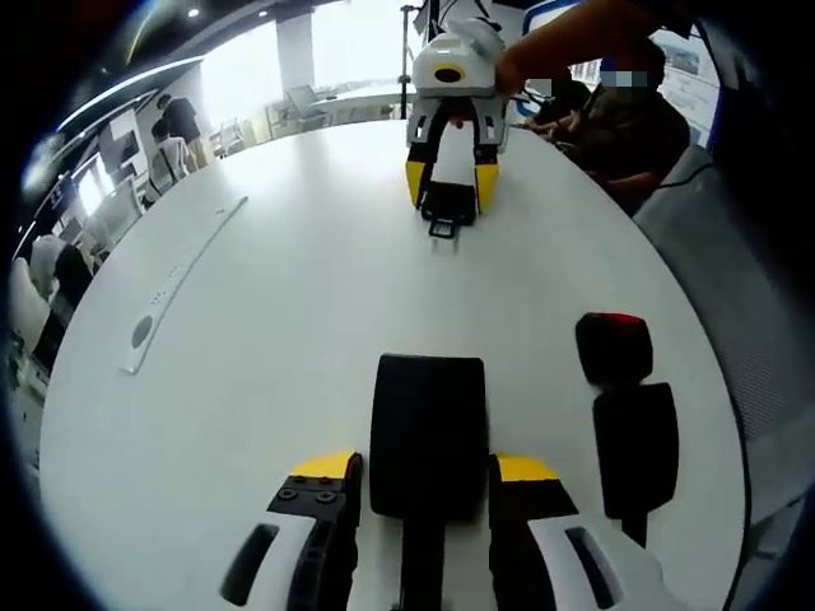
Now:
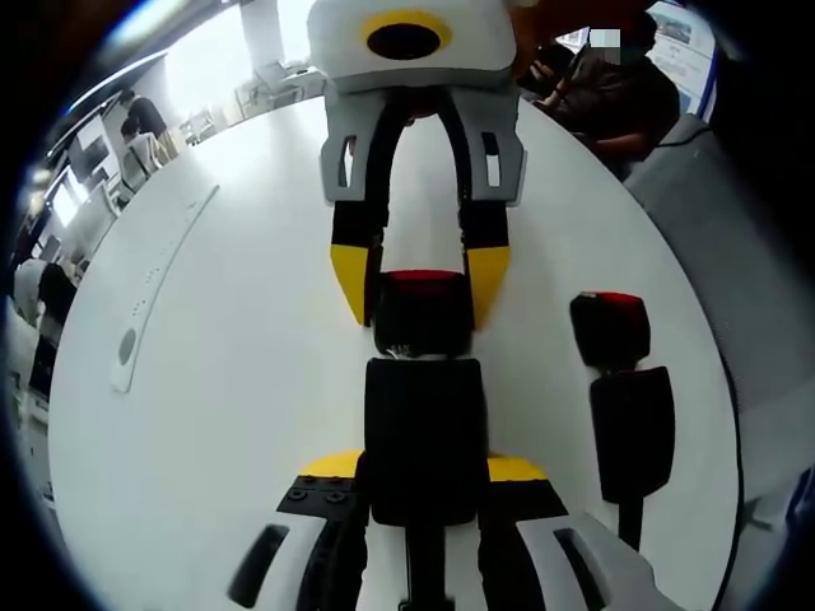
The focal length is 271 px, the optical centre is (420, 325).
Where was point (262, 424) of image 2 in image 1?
[268, 417]
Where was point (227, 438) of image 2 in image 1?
[231, 428]
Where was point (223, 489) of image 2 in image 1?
[219, 477]
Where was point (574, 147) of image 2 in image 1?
[586, 180]
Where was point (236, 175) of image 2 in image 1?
[264, 189]
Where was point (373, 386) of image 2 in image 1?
[384, 379]
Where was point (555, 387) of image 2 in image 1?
[559, 401]
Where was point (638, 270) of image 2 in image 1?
[644, 295]
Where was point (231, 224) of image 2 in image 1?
[256, 234]
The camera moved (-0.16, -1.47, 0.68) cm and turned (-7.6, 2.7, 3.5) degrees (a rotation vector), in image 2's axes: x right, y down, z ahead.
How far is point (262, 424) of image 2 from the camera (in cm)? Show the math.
Same point in image 1: (268, 417)
Lens distortion: too large to triangulate
Depth: about 12.3 cm
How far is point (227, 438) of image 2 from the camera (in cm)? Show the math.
Same point in image 1: (231, 428)
Lens distortion: too large to triangulate
Depth: about 11.7 cm
